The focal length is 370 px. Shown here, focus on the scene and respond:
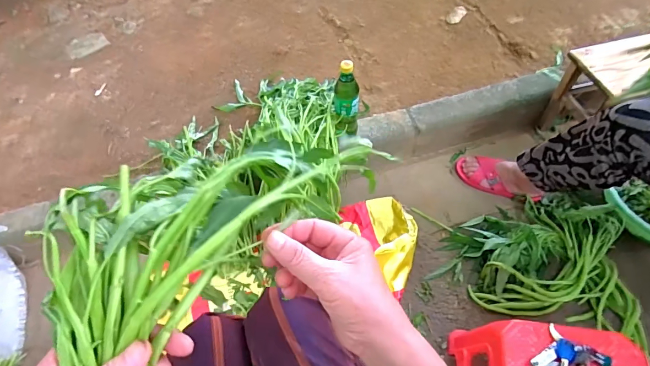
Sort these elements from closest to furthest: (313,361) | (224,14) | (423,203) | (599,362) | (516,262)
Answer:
1. (313,361)
2. (599,362)
3. (516,262)
4. (423,203)
5. (224,14)

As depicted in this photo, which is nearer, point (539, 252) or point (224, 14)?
point (539, 252)

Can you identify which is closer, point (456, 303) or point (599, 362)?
point (599, 362)

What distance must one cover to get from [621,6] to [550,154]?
121.6 centimetres

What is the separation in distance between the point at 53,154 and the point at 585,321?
1.608 meters

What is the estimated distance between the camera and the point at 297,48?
1.430m

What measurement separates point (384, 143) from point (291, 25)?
757 millimetres

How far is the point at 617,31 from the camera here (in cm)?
142.2

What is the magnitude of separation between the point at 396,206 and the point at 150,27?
50.29 inches

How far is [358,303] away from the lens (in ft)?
0.930

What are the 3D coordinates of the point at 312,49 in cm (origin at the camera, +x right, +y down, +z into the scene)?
(-4.8, -51.9, 142.9)

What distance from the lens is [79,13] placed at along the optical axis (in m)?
1.600

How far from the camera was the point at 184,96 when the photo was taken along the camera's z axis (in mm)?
1295

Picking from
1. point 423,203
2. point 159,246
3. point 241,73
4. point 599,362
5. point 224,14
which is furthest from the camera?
point 224,14

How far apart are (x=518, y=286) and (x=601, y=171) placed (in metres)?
0.355

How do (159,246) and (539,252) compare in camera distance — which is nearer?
(159,246)

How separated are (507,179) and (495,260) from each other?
0.287 meters

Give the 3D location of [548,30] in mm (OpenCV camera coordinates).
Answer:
(882, -600, 1448)

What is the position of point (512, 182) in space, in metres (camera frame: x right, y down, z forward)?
(0.558, -0.001, 1.094)

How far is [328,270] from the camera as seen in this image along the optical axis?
0.966ft

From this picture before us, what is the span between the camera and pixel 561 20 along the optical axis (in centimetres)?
148.5

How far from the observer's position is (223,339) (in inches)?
17.43

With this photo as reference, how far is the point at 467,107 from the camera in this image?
1118 mm
